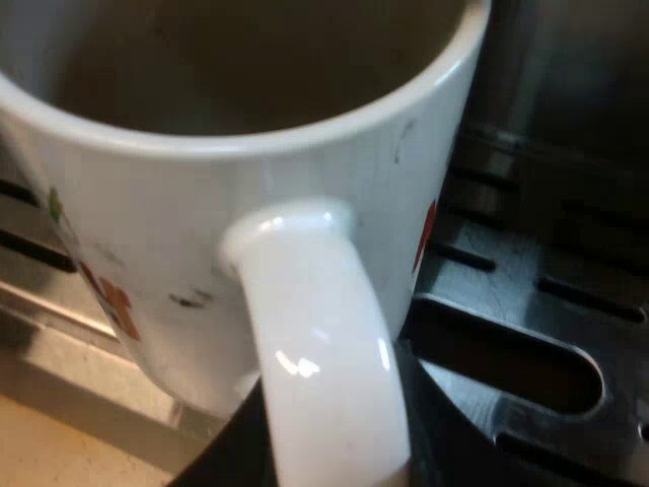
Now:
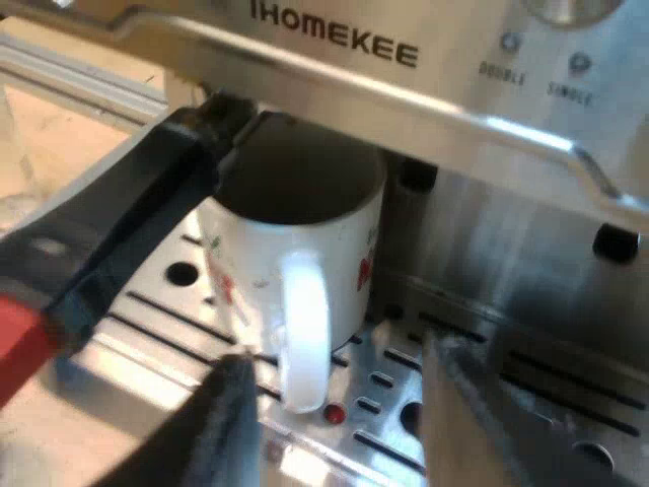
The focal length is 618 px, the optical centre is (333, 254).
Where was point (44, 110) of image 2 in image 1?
out of view
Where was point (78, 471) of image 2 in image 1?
out of view
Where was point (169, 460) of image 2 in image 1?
on the gripper
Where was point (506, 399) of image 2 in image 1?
on the gripper
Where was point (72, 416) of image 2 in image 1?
out of view
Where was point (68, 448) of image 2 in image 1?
out of view
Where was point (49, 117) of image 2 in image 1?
out of view
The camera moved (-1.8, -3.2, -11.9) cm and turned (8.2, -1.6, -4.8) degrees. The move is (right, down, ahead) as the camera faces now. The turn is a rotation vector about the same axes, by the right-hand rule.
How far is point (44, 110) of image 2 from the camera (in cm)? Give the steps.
Match in image 1: out of view, so can't triangulate
Depth ≈ 55.4 cm
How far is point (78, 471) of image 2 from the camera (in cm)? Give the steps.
Match in image 1: out of view, so can't triangulate
Depth ≈ 33.3 cm
